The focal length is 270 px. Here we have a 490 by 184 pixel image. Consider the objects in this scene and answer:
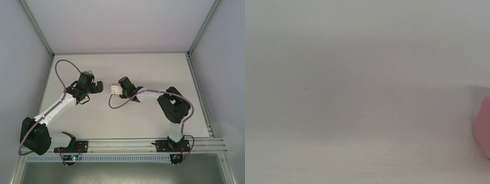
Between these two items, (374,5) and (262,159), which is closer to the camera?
(262,159)

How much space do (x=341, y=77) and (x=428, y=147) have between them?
105 millimetres

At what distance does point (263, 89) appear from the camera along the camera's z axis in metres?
0.25

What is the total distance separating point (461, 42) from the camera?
0.29m

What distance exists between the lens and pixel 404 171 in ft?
0.78

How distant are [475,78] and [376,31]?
114 mm

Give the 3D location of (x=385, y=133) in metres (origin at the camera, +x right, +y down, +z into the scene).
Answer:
(0.017, 0.038, 0.247)

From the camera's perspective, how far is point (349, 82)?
0.26 meters

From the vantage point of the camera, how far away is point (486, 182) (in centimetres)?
24.3

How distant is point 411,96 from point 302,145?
0.11 meters

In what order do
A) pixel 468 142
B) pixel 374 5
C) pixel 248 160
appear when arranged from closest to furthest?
pixel 248 160 < pixel 468 142 < pixel 374 5

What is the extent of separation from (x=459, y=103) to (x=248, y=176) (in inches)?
8.05

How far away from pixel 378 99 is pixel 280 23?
12.1 cm

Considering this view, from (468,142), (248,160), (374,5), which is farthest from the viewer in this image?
(374,5)

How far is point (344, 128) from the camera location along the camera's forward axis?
244 mm

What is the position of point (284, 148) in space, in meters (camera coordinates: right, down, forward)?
(-0.071, 0.049, 0.231)

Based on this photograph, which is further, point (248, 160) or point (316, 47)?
point (316, 47)

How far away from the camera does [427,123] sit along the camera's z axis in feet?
0.84

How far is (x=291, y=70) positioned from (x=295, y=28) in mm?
44

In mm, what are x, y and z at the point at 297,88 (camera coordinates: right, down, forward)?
(-64, -3, 251)

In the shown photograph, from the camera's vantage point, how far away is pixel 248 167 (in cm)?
22.2

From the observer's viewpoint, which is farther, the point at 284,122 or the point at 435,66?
the point at 435,66

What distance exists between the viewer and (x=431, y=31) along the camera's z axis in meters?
0.29
